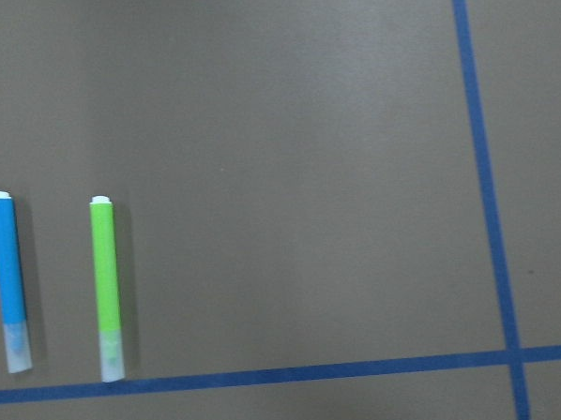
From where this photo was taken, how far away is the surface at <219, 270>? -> The z-distance from the camera to the surface at <219, 270> is 12.7 in.
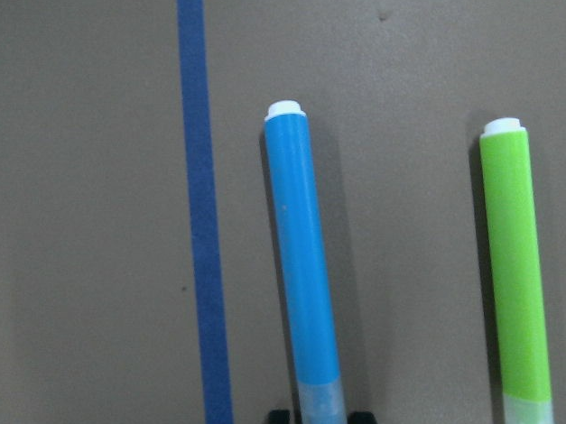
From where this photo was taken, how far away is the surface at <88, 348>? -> The z-distance from the camera to the surface at <88, 348> is 6.0 in.
